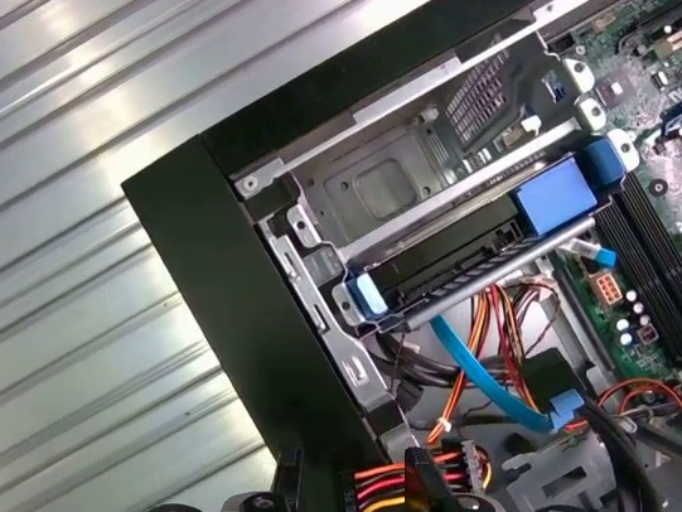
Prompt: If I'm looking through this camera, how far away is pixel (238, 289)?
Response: 18.1 cm

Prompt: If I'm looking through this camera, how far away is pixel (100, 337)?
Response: 35.7 cm

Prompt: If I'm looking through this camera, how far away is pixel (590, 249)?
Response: 28.9 cm

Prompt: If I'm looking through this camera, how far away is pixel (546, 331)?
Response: 34.8 cm

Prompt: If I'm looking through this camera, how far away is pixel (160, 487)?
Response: 35.2 cm

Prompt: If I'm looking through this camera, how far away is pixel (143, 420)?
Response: 35.5 cm

